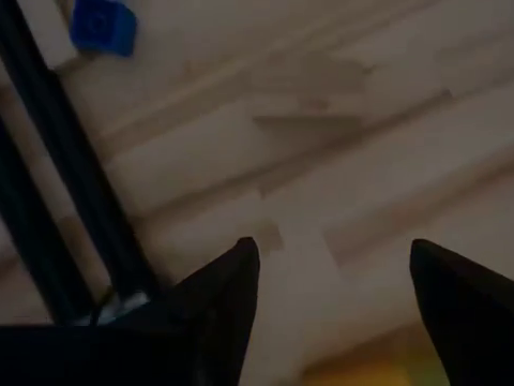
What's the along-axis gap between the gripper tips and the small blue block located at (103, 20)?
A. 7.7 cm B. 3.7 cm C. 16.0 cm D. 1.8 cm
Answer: C
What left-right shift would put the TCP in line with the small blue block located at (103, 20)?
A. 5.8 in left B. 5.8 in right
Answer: A
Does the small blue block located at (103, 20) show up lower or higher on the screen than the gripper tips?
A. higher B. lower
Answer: A
